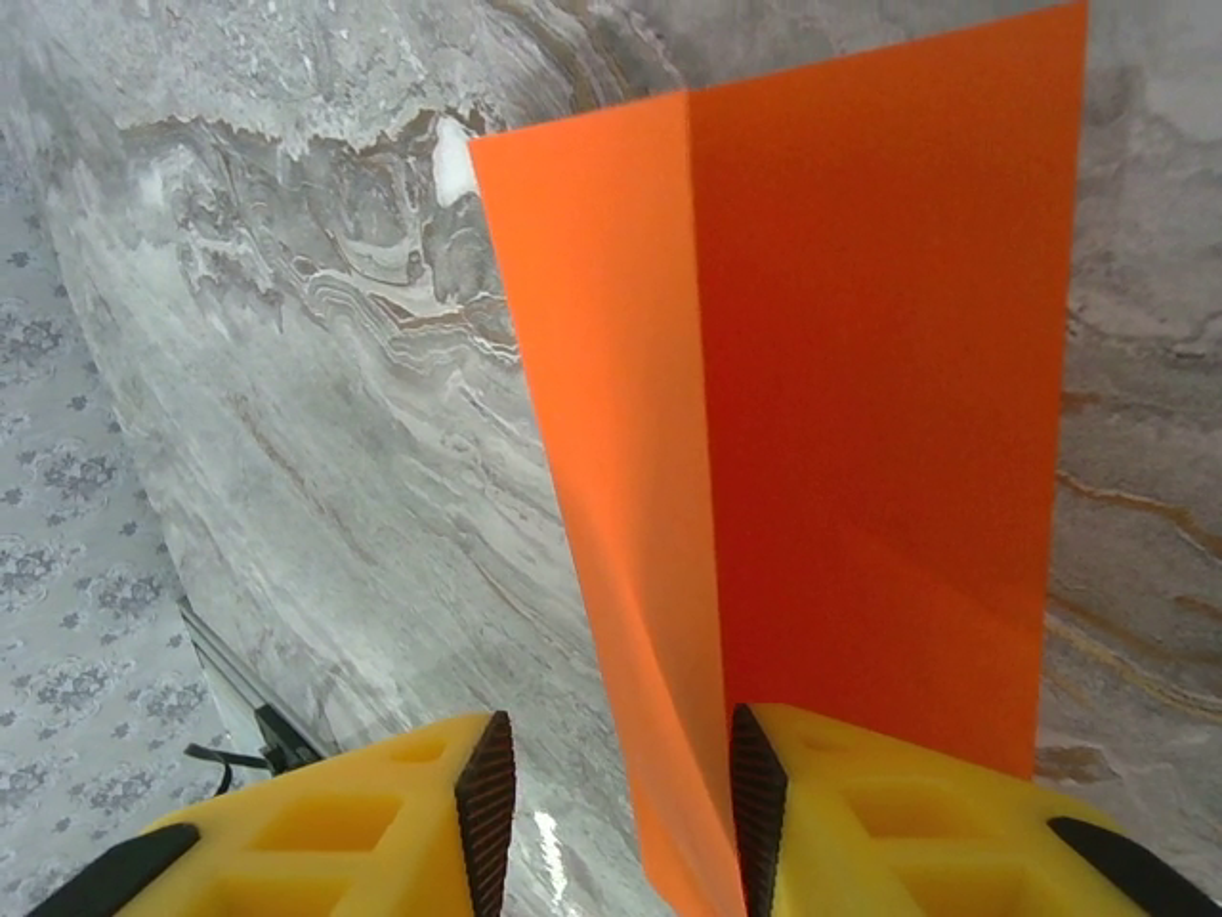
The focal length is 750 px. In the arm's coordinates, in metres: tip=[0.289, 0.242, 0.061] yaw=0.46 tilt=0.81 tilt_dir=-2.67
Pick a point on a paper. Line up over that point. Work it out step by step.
Paper: at (860, 383)
Going straight down, the gripper lands at: (811, 598)
Error right in the image: about 0.003 m
Error up in the image: about 0.038 m
Image right, in the arm's axes = (cos(yaw), sin(yaw)) = (cos(0.46), sin(0.46)) = (0.896, 0.444)
Image up, in the arm's axes = (-sin(yaw), cos(yaw)) = (-0.444, 0.896)
Move = error right * image right + error up * image up = 0.003 * (0.896, 0.444) + 0.038 * (-0.444, 0.896) = (-0.014, 0.035) m
Goal = tip + move = (0.289, 0.242) + (-0.014, 0.035) = (0.275, 0.277) m
Length of the move = sqrt((-0.014)^2 + 0.035^2) = 0.038 m
Lined up to begin with (within 0.02 m)? 0.038 >= 0.02, so no
